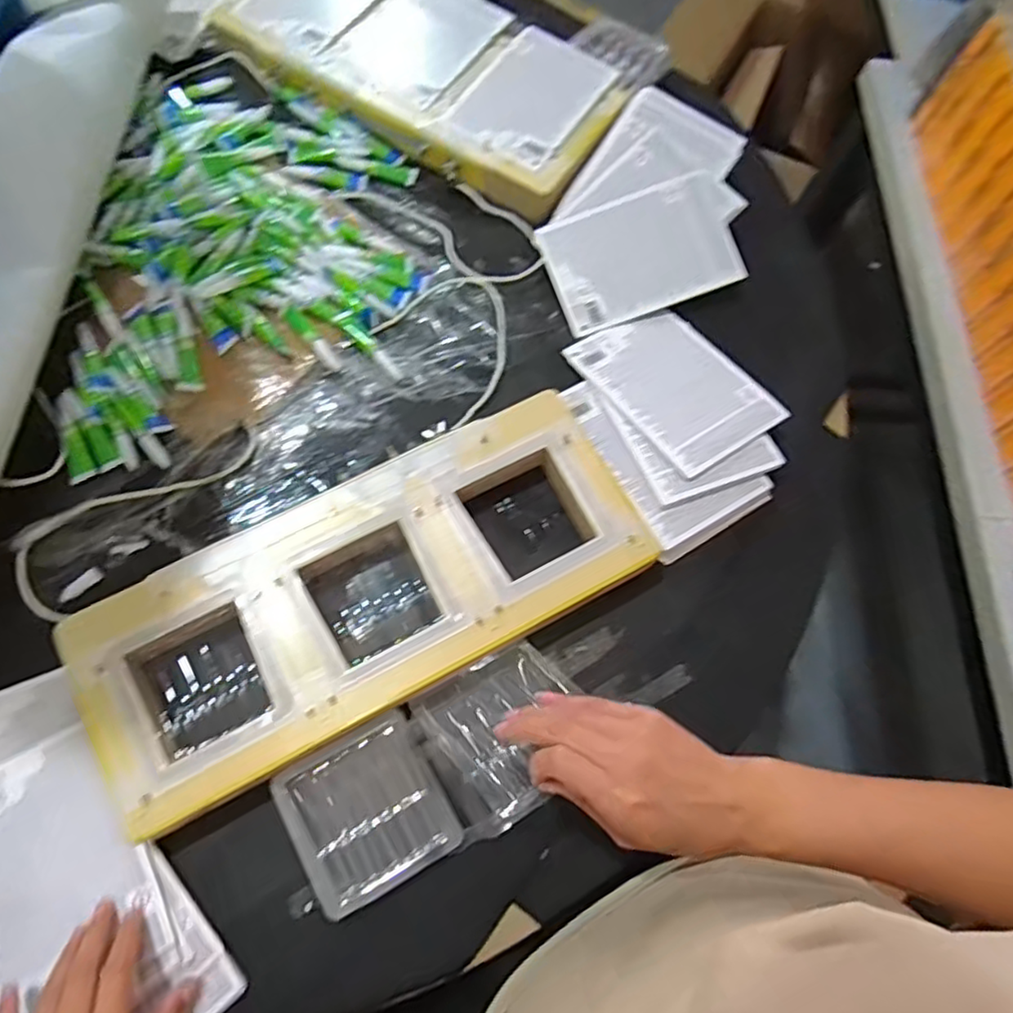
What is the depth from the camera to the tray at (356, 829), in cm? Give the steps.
Edge pixels: (297, 853), (436, 776)
Actual size across the line of sight ≈ 11.2 cm
Size in the image = √((436 − 297)² + (853 − 776)²) = 159 px
Focal length ≈ 650 px
Depth = focal length × actual size ÷ size in the image = 650 × 11.2 ÷ 159 = 45.8 cm
